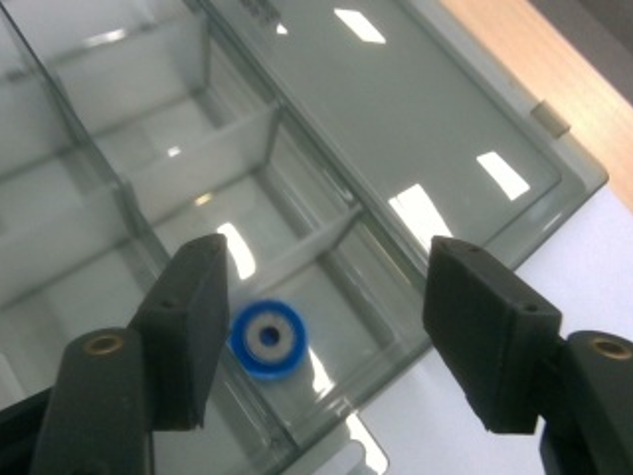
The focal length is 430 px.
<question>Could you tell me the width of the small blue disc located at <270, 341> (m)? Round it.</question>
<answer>0.03 m.</answer>
